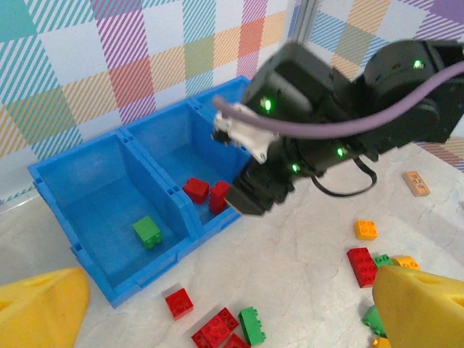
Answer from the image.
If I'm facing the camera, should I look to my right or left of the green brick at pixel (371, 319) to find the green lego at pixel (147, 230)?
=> Right.
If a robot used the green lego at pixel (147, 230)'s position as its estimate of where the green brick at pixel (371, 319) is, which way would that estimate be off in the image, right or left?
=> Left.
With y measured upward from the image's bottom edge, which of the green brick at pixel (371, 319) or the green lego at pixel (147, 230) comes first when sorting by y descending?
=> The green lego.
